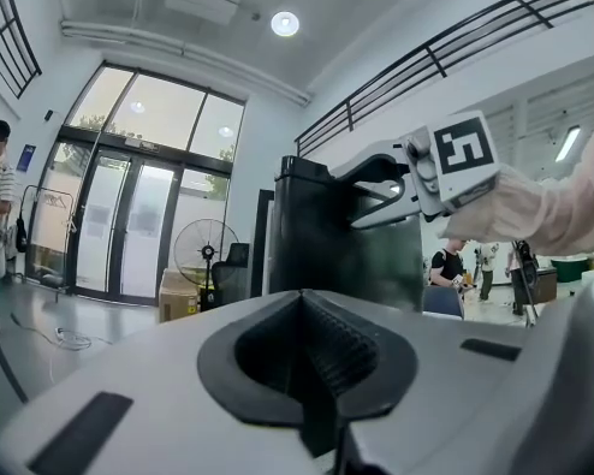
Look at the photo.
Of the pair pixel (382,149) and pixel (195,149), the one farther out is pixel (195,149).
The vector from pixel (382,149) to pixel (162,205) has a length of 364.7 centimetres.
Judging by eye, pixel (452,190) is 13.8 centimetres from the camera.
Pixel (445,142) lies at roughly 13.7 centimetres from the camera.
Of pixel (162,205) and pixel (451,81), the shallower in depth is pixel (451,81).
